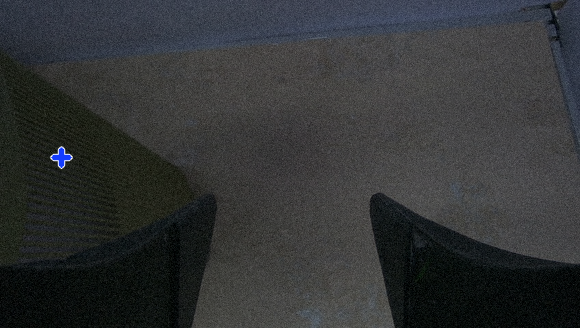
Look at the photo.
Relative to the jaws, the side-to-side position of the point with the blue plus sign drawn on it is 17.1 centimetres left.
